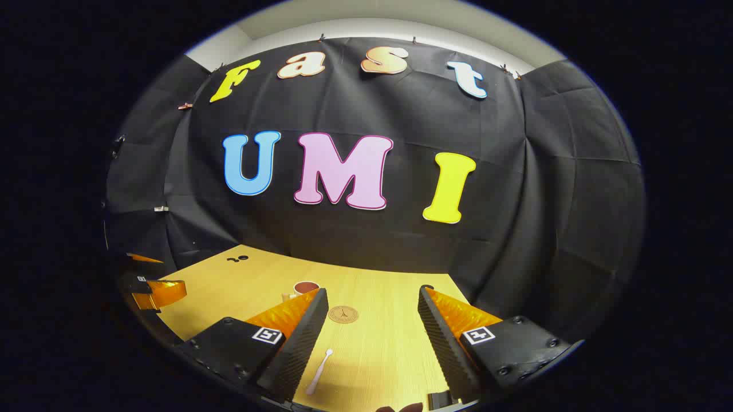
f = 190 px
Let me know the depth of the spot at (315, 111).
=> 59.7 centimetres
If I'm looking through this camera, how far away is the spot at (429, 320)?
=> 10.1 centimetres
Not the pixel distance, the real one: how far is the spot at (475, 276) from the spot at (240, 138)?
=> 135.8 centimetres
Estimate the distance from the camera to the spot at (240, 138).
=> 61.0 centimetres
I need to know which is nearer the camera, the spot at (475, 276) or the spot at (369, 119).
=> the spot at (369, 119)
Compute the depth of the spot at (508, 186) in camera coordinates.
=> 65.2 centimetres
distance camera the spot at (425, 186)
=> 67.5 centimetres
